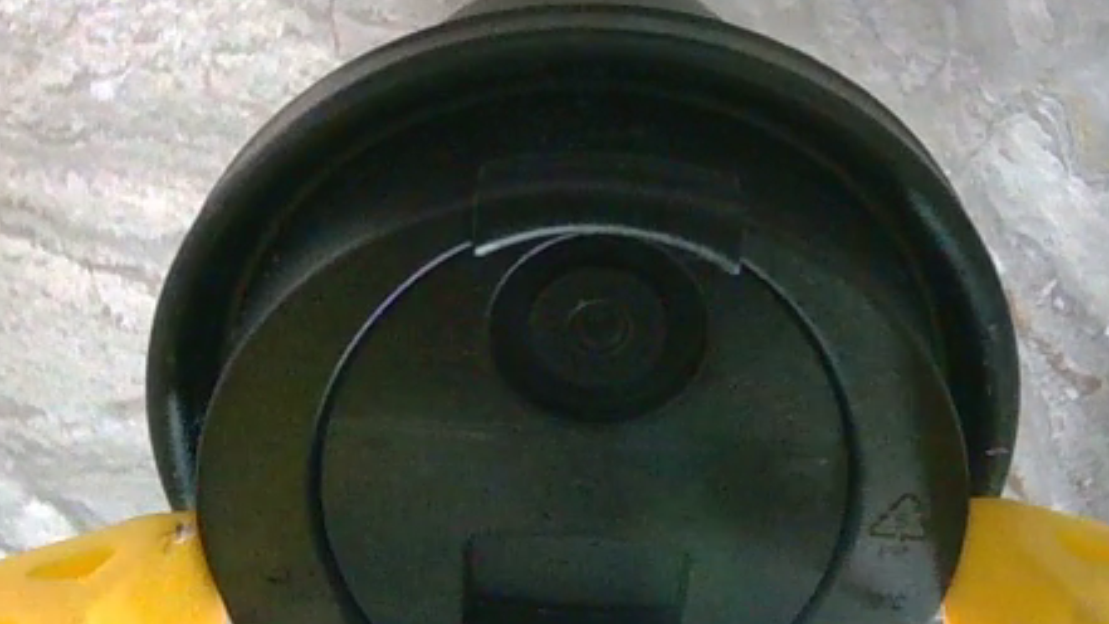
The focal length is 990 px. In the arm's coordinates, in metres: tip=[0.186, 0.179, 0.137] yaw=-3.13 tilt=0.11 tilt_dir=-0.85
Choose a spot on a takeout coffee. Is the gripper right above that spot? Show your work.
Takeout coffee: pixel (582, 335)
Going straight down, the gripper lands at: (582, 556)
Error right in the image ≈ 0.000 m
Error up in the image ≈ 0.025 m
Image right, in the arm's axes = (cos(yaw), sin(yaw)) = (cos(-3.13), sin(-3.13)) = (-1.000, -0.012)
Image up, in the arm's axes = (-sin(yaw), cos(yaw)) = (0.012, -1.000)
Move = error right × image right + error up × image up = 0.000 × (-1.000, -0.012) + 0.025 × (0.012, -1.000) = (0.000, -0.025) m
Target = tip + move = (0.186, 0.179) + (0.000, -0.025) = (0.186, 0.154) m
Length of the move = √(0.000² + (-0.025)²) = 0.025 m
Lined up (within 0.02 m)? 0.025 ≥ 0.02, so no
